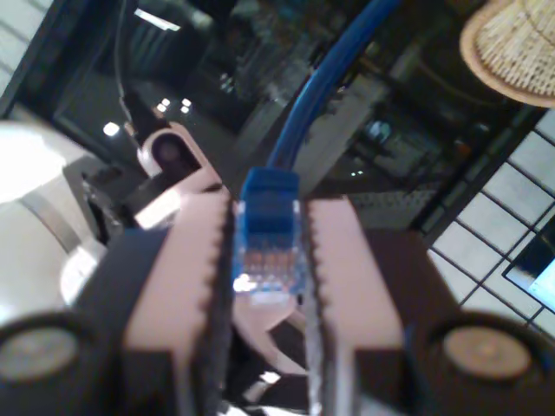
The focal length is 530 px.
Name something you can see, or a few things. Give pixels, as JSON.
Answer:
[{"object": "cable", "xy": [303, 113]}]

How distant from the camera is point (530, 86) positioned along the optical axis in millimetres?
1977

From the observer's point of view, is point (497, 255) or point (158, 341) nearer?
point (158, 341)

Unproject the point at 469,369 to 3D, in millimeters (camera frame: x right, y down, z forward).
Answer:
(25, 20, 69)

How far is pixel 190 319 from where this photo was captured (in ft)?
0.25

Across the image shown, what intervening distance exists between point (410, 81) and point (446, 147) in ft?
1.21

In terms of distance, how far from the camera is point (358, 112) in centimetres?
262.6

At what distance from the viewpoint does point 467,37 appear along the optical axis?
5.906ft

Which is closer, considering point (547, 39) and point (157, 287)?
point (157, 287)

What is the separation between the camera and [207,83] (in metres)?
2.52

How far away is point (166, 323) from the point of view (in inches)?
3.08

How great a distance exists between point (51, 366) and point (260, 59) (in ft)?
8.37

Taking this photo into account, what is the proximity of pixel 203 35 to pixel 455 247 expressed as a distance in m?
1.48

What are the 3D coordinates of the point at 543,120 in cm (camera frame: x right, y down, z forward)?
(106.1, -36.2, 211.2)

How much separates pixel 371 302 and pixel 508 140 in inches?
91.56

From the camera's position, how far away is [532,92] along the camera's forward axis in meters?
1.98

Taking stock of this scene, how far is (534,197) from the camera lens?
2115 mm
